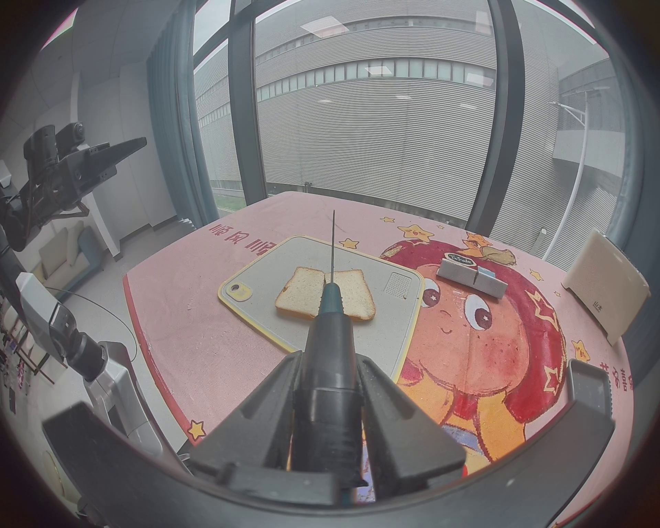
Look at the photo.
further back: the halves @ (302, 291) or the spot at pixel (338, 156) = spot at pixel (338, 156)
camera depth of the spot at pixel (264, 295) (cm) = 22.9
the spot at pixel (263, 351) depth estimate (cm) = 17.1
